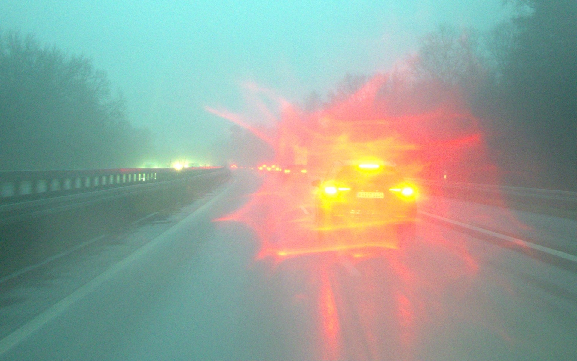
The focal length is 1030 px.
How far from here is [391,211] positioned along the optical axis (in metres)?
18.0

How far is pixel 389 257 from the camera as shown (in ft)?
59.0

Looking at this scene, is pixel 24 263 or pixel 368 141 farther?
pixel 368 141

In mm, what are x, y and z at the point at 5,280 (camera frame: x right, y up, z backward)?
(-3395, -1236, -12421)

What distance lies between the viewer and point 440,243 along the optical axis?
17.9 m

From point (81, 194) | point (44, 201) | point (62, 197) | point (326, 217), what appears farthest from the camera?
point (81, 194)

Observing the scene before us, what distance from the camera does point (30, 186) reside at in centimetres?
1844

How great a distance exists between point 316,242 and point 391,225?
4.39ft

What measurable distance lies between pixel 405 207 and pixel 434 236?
2.39ft

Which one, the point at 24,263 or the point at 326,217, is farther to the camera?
the point at 326,217

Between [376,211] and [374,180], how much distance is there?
0.52 metres

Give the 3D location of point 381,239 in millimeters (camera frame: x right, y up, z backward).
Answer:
(1660, -1078, -17992)

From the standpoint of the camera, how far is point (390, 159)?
59.3ft

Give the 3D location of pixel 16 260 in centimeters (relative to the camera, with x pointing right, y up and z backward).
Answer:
(-378, -117, -1443)

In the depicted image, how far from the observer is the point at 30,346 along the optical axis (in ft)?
29.5

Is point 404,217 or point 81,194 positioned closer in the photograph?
point 404,217

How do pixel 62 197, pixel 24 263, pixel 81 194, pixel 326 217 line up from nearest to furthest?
pixel 24 263
pixel 326 217
pixel 62 197
pixel 81 194

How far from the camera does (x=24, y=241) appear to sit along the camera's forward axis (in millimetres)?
14552

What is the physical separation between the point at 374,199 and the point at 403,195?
51 centimetres

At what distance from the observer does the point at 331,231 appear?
18.0 metres

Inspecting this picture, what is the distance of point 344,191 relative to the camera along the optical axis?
18.1 metres

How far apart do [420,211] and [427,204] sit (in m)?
0.17

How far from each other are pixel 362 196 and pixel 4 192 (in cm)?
603
